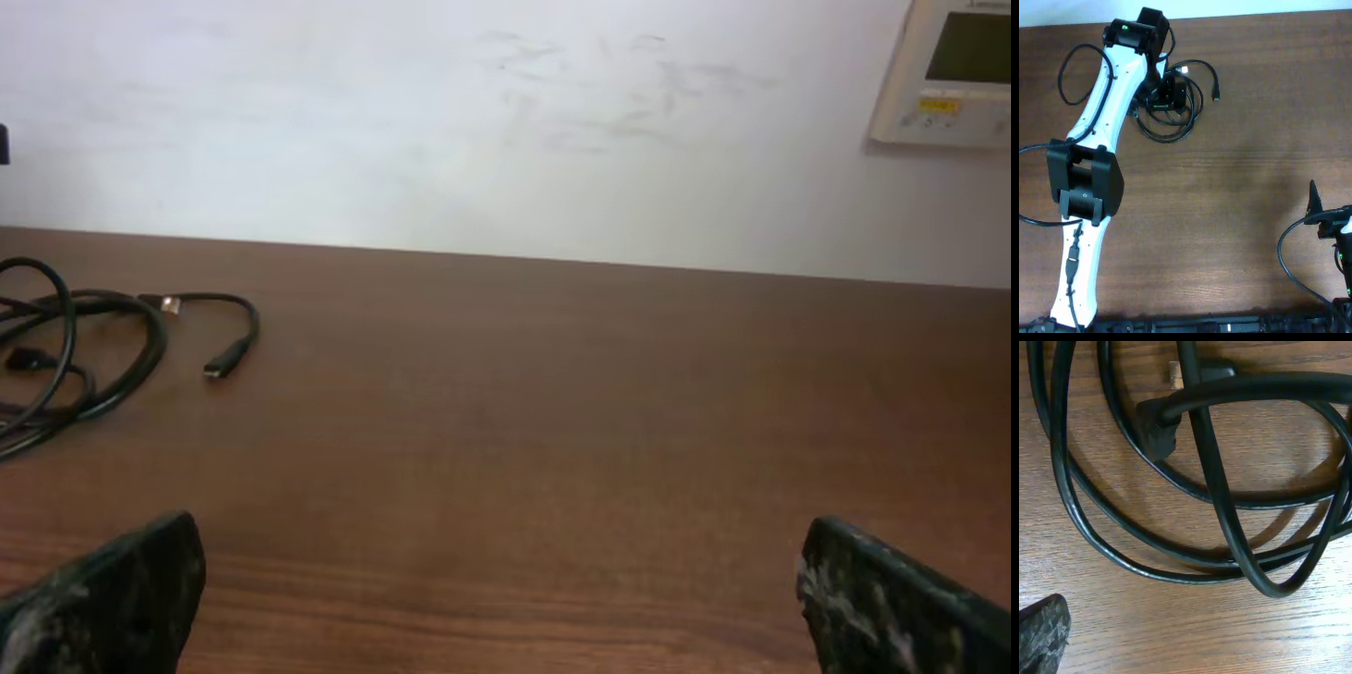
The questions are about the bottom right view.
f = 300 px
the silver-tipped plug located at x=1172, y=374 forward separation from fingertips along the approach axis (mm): 73
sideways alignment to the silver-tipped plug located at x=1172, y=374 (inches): 0.8 to the left
